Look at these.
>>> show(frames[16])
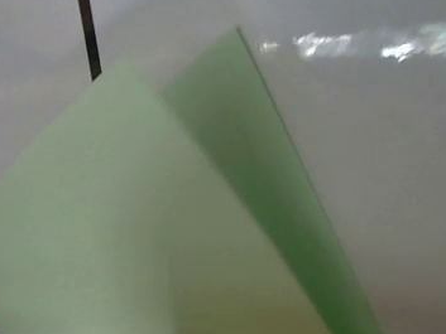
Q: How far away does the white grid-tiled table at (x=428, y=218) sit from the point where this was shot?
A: 6.3 centimetres.
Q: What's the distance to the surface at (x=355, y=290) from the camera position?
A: 7.2 centimetres.
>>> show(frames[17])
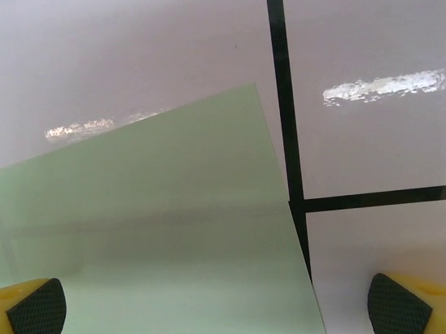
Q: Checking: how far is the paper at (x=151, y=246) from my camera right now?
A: 10.1 centimetres.
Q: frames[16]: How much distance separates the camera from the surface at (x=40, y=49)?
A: 11.1 centimetres.
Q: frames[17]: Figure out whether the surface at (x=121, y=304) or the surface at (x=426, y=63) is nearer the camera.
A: The surface at (x=426, y=63).
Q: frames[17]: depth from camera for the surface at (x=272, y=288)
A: 9.8 centimetres.
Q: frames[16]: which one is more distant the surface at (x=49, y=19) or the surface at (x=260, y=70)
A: The surface at (x=49, y=19).
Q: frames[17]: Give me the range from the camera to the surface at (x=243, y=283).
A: 9.9 centimetres.
